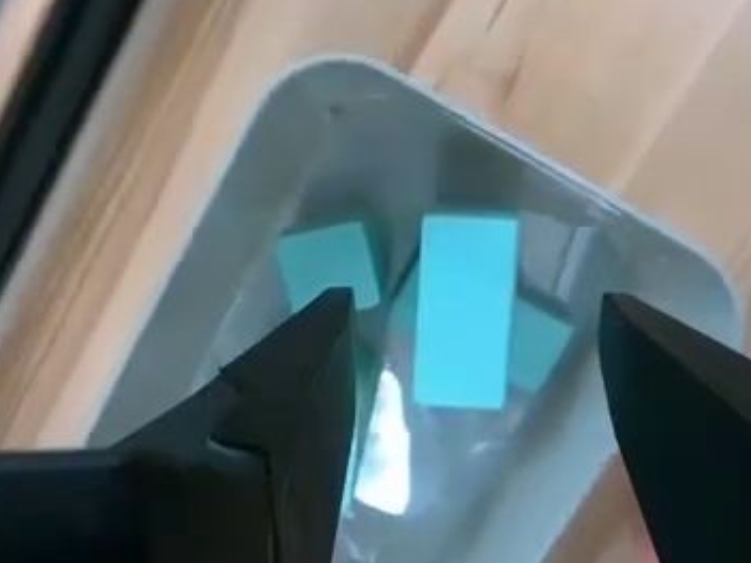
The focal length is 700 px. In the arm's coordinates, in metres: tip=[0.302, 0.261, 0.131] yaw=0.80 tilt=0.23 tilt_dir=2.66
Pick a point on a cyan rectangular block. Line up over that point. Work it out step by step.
Cyan rectangular block: at (467, 255)
Spot straight below the gripper: (494, 227)
Error right in the picture ~ -0.009 m
Error up in the picture ~ -0.008 m
Picture right, in the arm's axes = (cos(yaw), sin(yaw)) = (cos(0.80), sin(0.80)) = (0.697, 0.717)
Picture up, in the arm's axes = (-sin(yaw), cos(yaw)) = (-0.717, 0.697)
Move = error right * picture right + error up * picture up = -0.009 * (0.697, 0.717) + (-0.008) * (-0.717, 0.697) = (-0.001, -0.012) m
Goal = tip + move = (0.302, 0.261) + (-0.001, -0.012) = (0.301, 0.249) m
Length of the move = sqrt((-0.001)**2 + (-0.012)**2) = 0.012 m
Lined up to begin with (within 0.02 m)? 0.012 < 0.02, so yes
